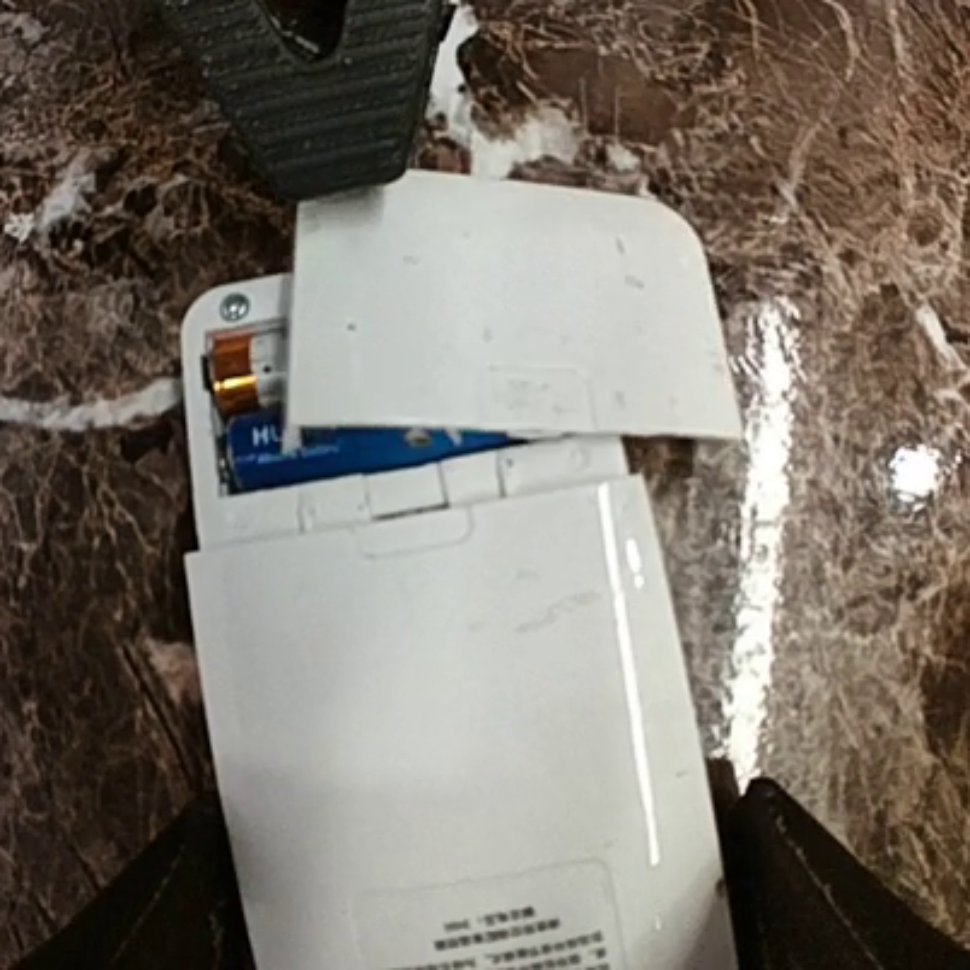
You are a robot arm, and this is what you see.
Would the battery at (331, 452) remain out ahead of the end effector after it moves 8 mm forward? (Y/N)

Y

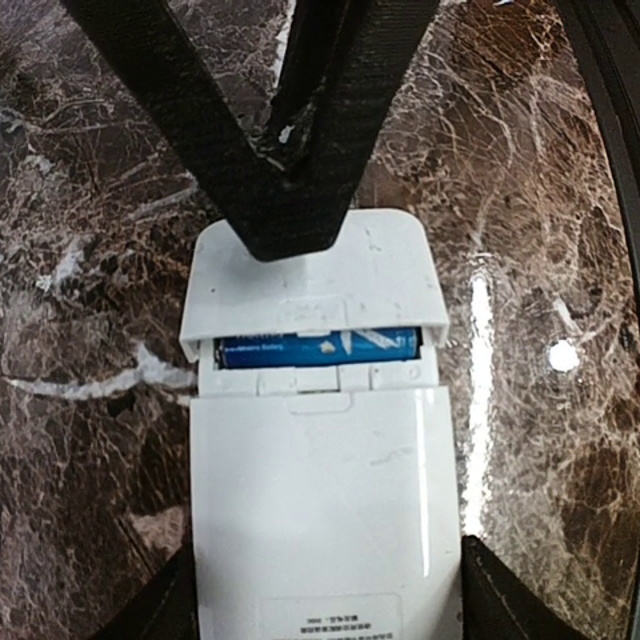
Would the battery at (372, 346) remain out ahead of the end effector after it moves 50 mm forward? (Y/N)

N

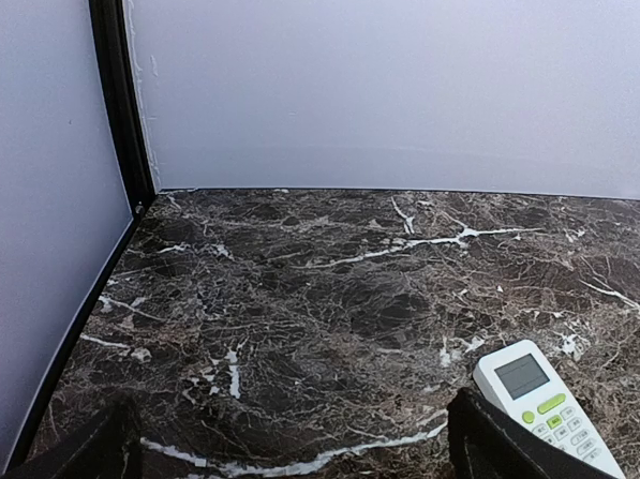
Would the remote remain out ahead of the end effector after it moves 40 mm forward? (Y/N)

Y

